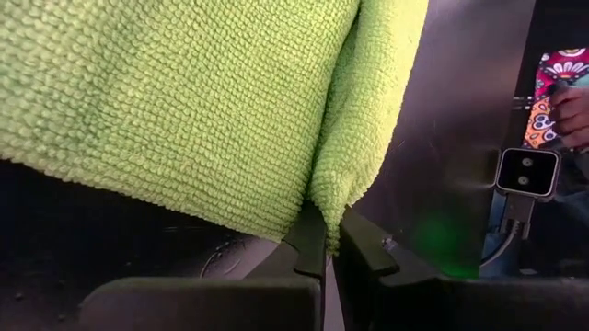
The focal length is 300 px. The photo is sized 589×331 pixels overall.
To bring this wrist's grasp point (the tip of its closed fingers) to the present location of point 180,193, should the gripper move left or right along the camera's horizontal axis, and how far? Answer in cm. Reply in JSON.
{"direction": "left", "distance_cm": 4.5}

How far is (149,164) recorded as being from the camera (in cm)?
8.3

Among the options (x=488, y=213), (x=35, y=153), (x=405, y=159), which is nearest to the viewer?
(x=35, y=153)

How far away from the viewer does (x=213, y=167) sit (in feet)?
0.309

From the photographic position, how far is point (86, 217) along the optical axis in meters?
0.081

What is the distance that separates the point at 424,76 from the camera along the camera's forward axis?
0.622ft

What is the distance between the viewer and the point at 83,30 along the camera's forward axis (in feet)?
0.236

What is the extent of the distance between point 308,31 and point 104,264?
10.3 cm

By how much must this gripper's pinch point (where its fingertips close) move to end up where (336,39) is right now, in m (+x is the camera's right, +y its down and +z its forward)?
(0.006, -0.070, 0.008)

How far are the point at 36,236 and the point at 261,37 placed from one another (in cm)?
8.7

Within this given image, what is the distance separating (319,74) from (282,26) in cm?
2.2

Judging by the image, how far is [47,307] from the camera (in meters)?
0.078

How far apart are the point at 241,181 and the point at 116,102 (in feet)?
0.139

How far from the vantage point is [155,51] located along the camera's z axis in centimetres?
8.3

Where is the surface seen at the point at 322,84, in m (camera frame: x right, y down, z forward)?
(0.010, -0.033, 0.116)

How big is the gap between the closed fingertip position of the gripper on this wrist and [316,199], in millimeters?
13

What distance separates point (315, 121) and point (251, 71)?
3.0 cm

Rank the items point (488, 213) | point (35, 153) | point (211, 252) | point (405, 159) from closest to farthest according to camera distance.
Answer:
1. point (35, 153)
2. point (211, 252)
3. point (405, 159)
4. point (488, 213)

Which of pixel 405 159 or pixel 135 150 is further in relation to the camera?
pixel 405 159

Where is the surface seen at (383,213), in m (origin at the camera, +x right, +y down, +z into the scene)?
(0.052, 0.027, 0.179)

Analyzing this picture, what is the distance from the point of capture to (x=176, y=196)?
8.7 centimetres

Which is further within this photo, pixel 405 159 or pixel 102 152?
pixel 405 159

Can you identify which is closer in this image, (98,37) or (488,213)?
(98,37)

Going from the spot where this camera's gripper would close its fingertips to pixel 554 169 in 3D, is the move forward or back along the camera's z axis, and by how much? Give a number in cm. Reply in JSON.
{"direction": "forward", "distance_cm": 16.7}

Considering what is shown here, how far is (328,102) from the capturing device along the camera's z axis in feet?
0.394

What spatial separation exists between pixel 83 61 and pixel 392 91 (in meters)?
0.099

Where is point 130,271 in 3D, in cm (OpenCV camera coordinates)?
(-5.1, 3.2, 9.1)
